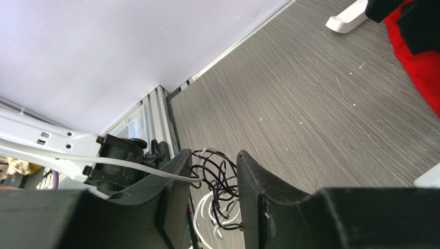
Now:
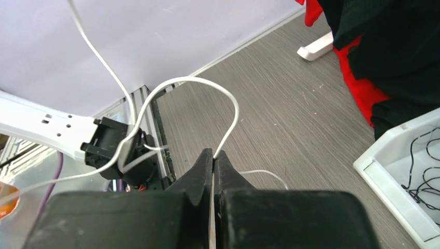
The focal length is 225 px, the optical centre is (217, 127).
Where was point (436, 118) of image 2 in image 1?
out of view
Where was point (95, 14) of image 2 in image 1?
[94, 18]
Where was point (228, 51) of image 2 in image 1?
[245, 34]
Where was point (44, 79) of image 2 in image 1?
[61, 93]
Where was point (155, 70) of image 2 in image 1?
[167, 67]
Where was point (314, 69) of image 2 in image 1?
[350, 44]
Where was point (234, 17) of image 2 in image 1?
out of view
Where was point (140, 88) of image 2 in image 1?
[155, 88]
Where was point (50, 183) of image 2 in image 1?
hidden
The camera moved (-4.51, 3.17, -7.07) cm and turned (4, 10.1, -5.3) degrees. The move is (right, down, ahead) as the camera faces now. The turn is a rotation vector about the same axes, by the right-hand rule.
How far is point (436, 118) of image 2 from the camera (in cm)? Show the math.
In image 1: out of view, so can't triangulate
Depth ≈ 25.0 cm
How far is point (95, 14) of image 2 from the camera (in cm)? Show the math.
In image 1: (94, 18)
Lens distortion: small
Corrected for the turn = (94, 18) rotated by (-4, -10.1, 5.3) degrees = (54, 12)
Disparity in x = 54 - 95 = -41 px
Pixels from centre = 54 - 217 = -163 px
Depth = (focal length · move right - pixels from centre · move ahead) / disparity = (225 · (-4.51) - (-163) · (-7.07)) / (-41) = (-1014.75 - 1152.41) / (-41) = -2167.16 / (-41) = 52.9 cm
